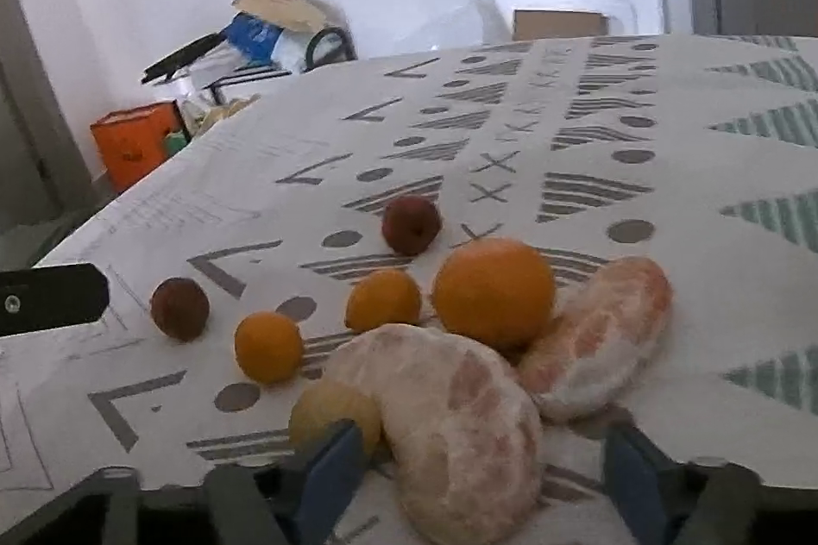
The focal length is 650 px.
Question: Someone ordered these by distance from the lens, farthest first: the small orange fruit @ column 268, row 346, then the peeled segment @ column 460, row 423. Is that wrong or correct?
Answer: Correct

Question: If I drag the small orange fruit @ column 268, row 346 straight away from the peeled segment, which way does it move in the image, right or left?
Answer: Left

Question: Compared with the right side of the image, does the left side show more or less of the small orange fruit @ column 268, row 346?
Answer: More

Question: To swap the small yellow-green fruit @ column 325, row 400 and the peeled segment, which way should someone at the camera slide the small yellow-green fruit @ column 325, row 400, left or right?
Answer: Right

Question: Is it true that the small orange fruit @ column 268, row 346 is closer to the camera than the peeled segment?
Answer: No

